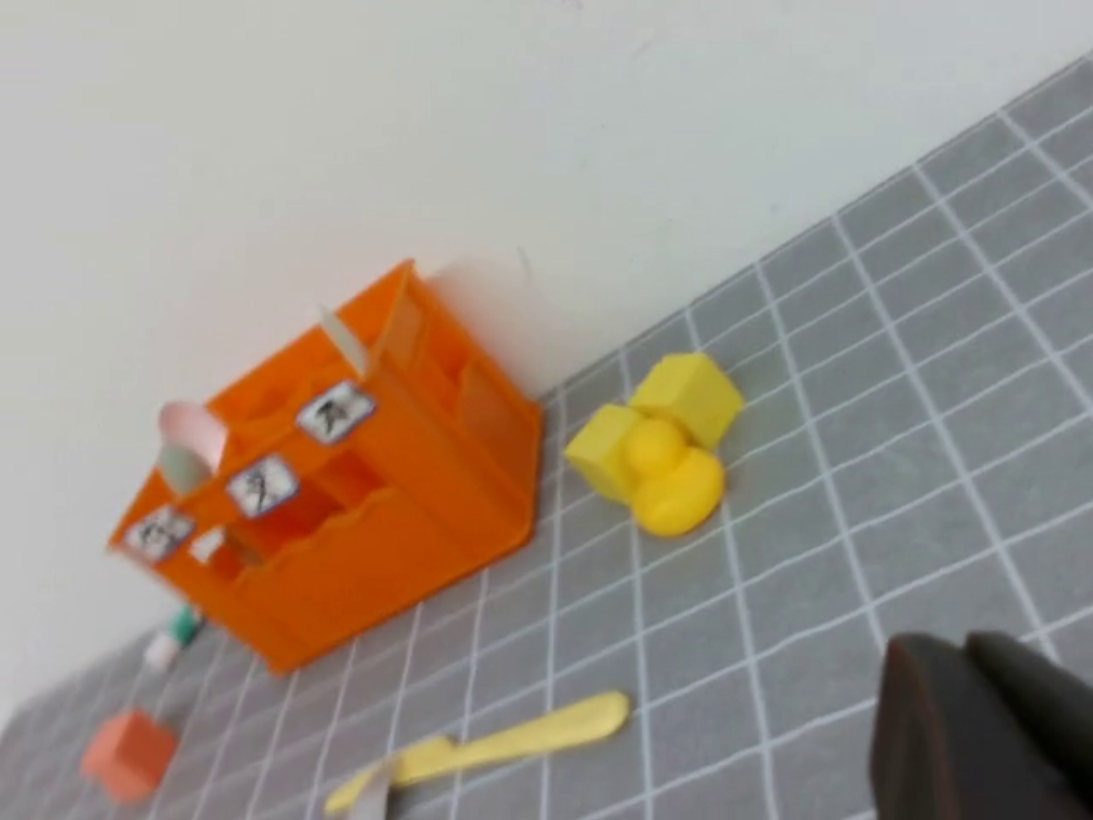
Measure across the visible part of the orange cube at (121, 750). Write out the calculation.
Real size ≈ 4.7 cm
Endpoints: (98, 735), (161, 777)
Size in pixels = √((161 − 98)² + (777 − 735)²) = 76 px
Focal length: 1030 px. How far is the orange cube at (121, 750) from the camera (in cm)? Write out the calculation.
Distance = focal length × real size ÷ size in pixels = 1030 × 4.7 ÷ 76 = 63.7 cm
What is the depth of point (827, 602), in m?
0.399
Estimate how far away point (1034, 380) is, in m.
0.414
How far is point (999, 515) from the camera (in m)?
0.377
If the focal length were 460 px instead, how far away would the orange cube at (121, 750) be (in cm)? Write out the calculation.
Distance = focal length × real size ÷ size in pixels = 460 × 4.7 ÷ 76 = 28.4 cm
